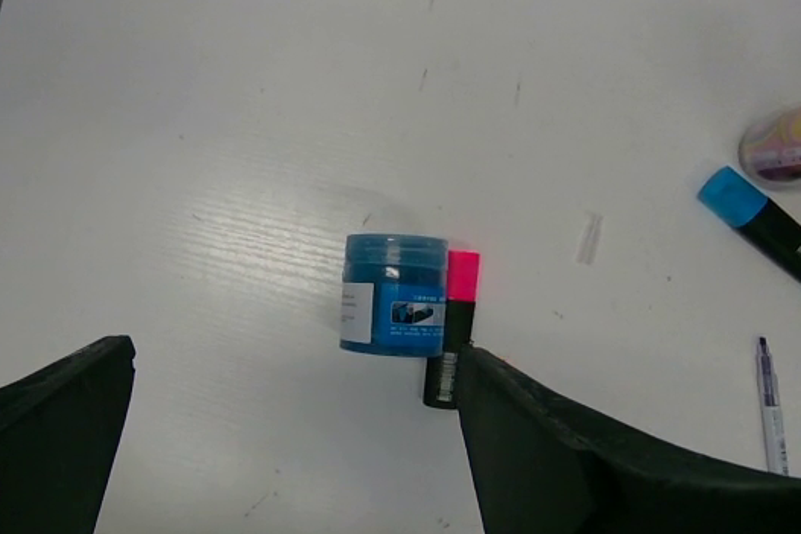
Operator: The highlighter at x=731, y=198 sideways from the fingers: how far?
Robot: right by 274 mm
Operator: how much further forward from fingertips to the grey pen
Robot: 88 mm
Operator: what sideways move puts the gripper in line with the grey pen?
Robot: right by 310 mm
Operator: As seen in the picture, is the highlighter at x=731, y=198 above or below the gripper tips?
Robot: above
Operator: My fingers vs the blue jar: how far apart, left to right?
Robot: right by 51 mm
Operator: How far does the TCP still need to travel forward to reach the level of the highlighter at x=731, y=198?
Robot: 208 mm
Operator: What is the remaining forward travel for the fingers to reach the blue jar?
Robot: 142 mm
